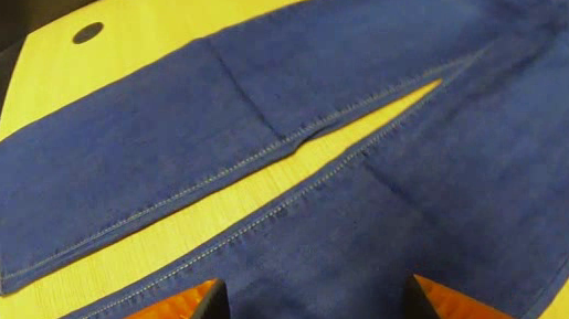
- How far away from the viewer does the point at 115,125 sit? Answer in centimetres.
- Around 29.6cm
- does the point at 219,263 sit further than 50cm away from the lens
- No
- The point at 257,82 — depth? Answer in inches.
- Around 11.9in
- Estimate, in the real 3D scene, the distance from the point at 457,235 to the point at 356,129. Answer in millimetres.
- Around 117mm
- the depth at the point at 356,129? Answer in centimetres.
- Around 26.1cm
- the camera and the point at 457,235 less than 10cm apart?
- No
